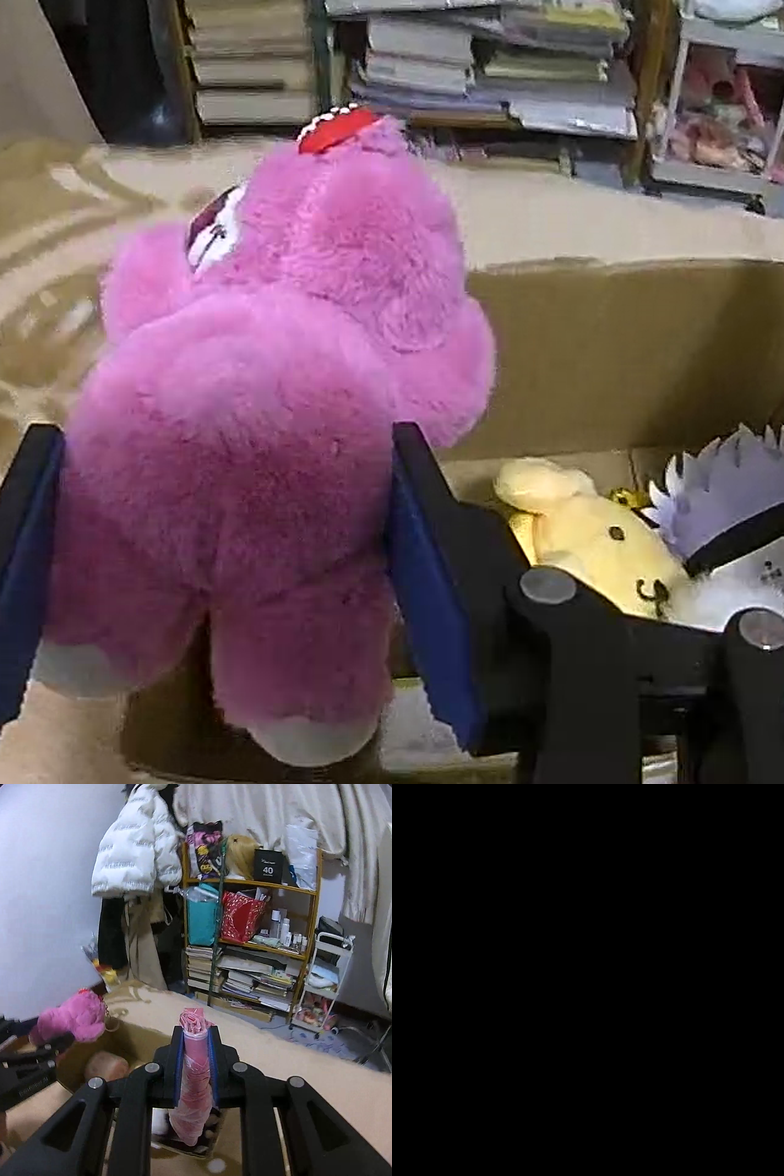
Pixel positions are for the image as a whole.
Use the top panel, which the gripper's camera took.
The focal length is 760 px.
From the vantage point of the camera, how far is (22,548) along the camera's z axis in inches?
3.32

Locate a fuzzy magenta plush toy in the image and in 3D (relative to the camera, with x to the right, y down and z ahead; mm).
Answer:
(270, 415), at (-17, 3, 103)

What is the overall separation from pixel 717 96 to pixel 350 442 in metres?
1.193

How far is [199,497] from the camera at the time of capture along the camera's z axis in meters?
0.101

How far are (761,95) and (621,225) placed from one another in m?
0.887

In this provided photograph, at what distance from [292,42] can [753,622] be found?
0.969m

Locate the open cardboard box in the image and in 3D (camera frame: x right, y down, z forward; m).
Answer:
(639,333), at (0.086, -0.017, 0.253)

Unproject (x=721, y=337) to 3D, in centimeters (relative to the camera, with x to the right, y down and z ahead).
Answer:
(12.2, -1.5, 26.0)

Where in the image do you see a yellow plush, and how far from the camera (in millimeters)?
[588, 533], 232 millimeters

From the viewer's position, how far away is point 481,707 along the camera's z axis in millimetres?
74

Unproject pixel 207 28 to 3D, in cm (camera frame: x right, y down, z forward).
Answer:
(-23.4, -48.0, 89.7)

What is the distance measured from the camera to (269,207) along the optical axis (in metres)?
0.127

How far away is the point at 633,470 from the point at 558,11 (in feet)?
2.684

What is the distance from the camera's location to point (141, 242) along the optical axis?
0.140m

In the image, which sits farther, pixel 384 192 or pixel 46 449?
pixel 384 192

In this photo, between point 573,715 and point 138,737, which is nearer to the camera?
point 573,715

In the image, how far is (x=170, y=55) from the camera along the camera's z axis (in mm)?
957

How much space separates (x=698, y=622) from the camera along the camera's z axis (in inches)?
8.15

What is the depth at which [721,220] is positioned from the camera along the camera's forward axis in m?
0.433

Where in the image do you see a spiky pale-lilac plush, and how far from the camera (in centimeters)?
[742, 490], 25.1 centimeters

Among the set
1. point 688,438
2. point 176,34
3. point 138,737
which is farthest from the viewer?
point 176,34
